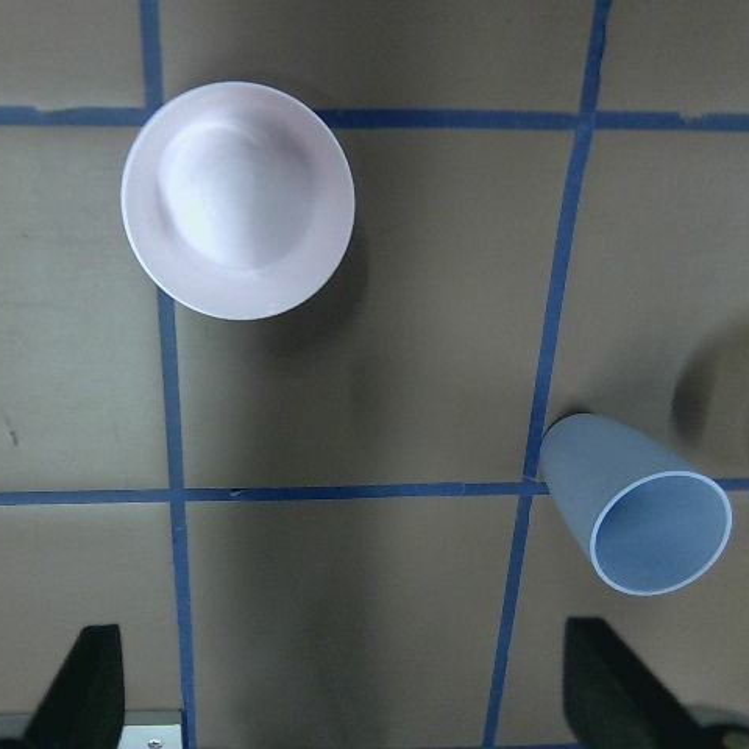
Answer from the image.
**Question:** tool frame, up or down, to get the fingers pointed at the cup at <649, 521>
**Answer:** down

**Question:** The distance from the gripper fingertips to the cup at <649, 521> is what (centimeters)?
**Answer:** 34.3

